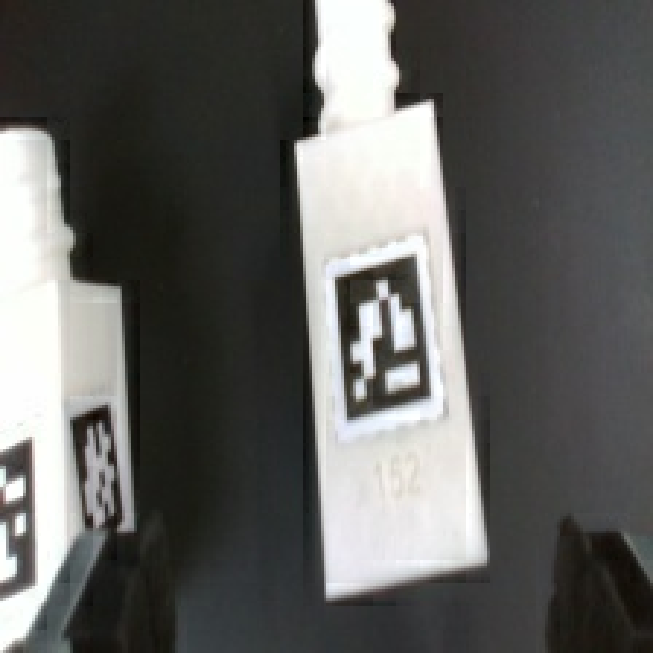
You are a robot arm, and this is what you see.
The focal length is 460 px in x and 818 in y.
How far away from the viewer does point (129, 459) sit? Use centimetres. Leave out the unit. Answer: 14.4
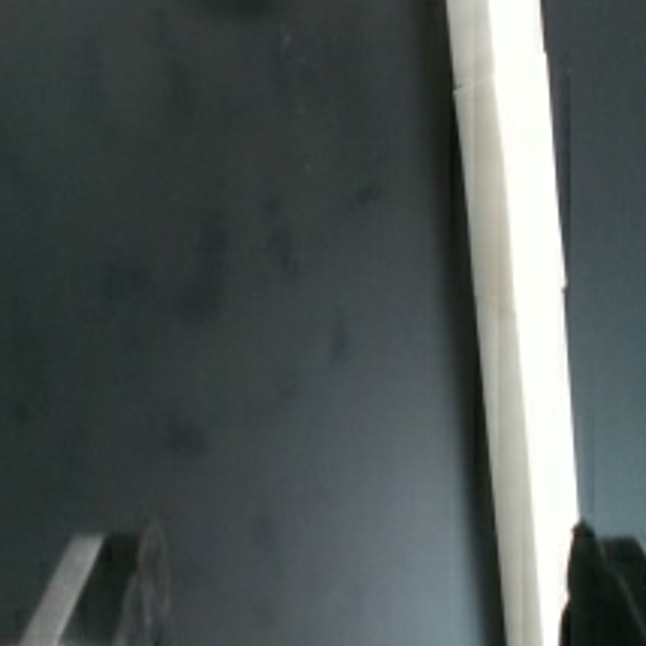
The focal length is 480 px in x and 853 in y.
How far away from the viewer does point (98, 318) sit? Use centimetres. Leave out the unit. Answer: 17.4
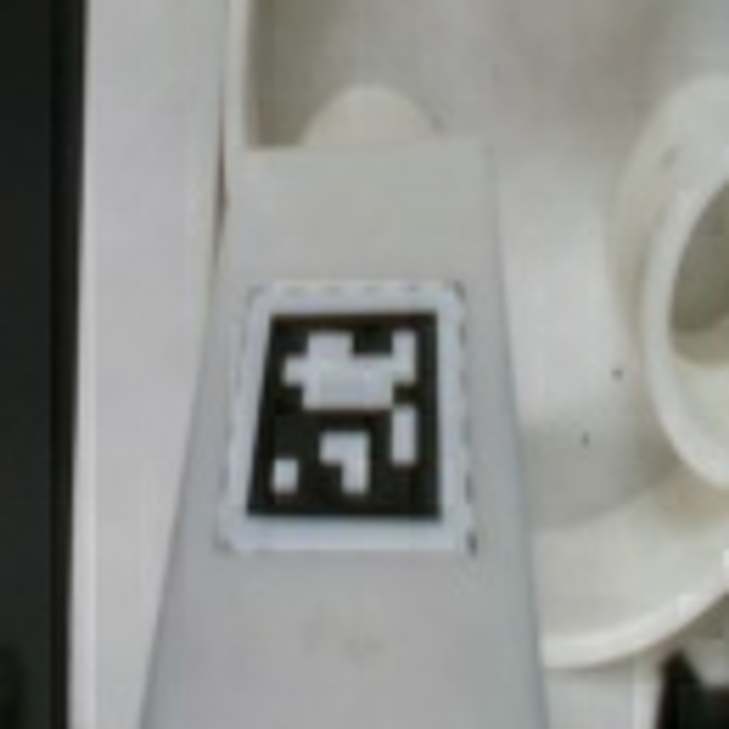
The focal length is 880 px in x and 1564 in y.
How far away from the viewer does point (339, 215) sit? Use centimetres. Leave out the unit. Answer: 12.1
